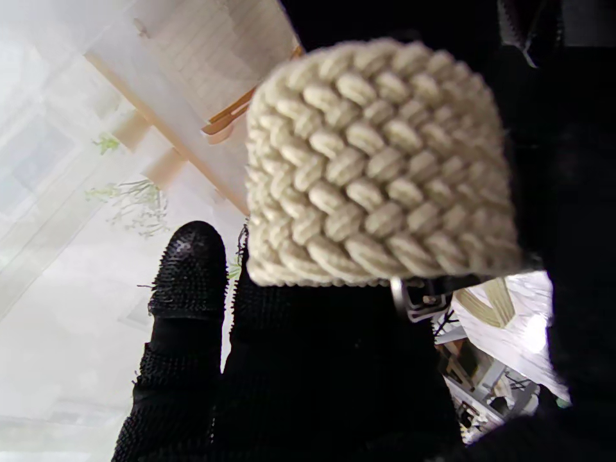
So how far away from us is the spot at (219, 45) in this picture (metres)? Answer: Depth: 0.437 m.
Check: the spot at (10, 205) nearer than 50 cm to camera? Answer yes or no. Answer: yes
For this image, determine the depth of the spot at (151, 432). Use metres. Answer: 0.095 m.
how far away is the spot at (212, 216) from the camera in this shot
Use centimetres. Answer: The camera is 50.6 cm from the spot at (212, 216).
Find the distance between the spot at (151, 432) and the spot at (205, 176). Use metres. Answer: Best guess: 0.414 m.
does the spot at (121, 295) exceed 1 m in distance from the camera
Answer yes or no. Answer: no
